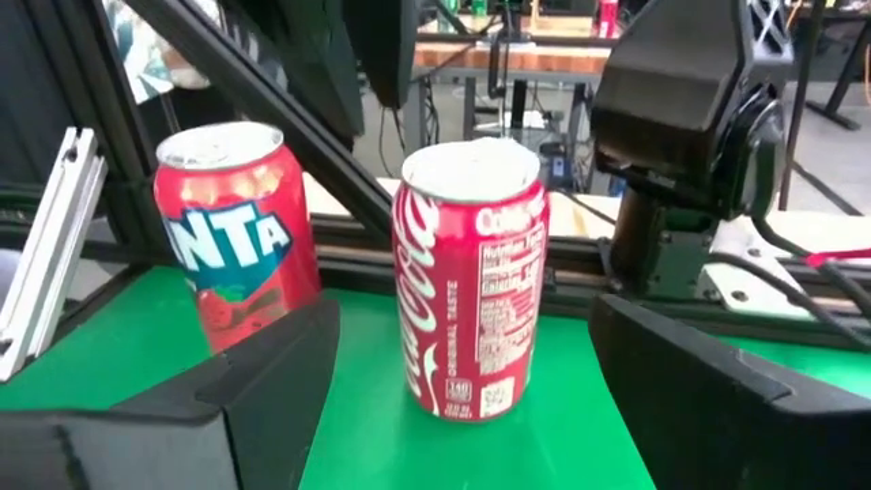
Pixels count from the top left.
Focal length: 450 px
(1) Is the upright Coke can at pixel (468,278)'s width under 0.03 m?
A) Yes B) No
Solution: B
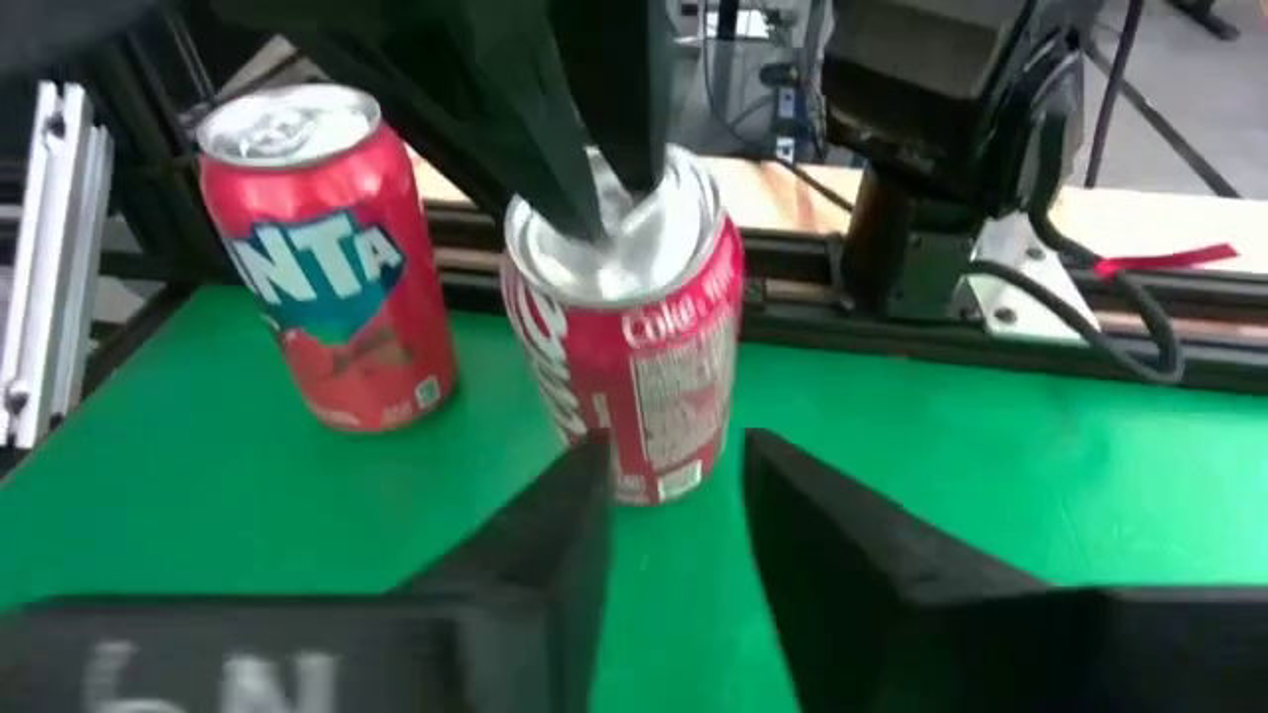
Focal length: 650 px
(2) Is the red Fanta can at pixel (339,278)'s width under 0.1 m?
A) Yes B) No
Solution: A
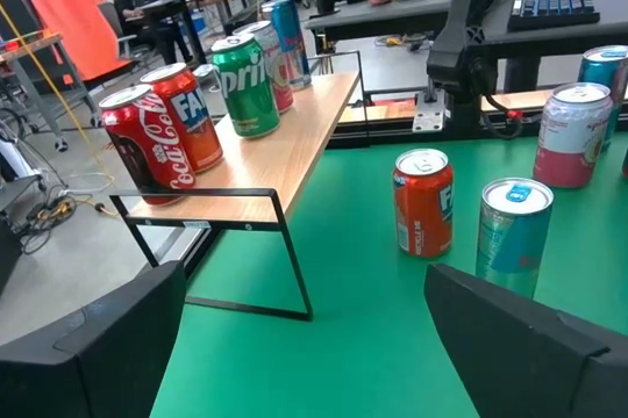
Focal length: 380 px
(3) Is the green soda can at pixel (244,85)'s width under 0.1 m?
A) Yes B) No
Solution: A
